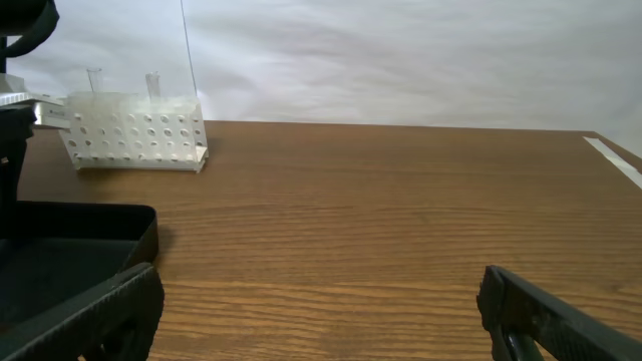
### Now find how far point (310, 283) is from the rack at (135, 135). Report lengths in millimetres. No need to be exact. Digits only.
320

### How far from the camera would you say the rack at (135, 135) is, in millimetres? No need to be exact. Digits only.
446

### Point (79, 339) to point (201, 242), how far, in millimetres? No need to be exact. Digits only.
296

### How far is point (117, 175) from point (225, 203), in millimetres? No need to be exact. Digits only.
172

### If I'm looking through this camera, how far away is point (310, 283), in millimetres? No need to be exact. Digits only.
310

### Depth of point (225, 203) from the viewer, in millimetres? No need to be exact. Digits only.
411

